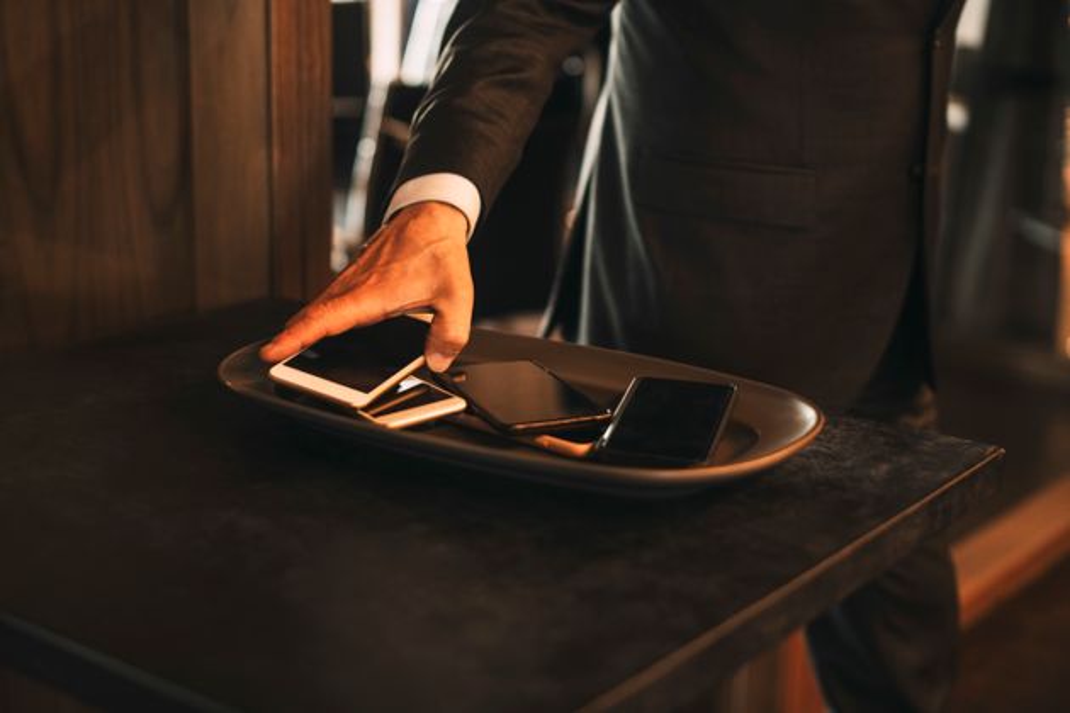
Relative to the camera, the black smartphone @ [523, 398] sits at a depth of 1.5 metres.
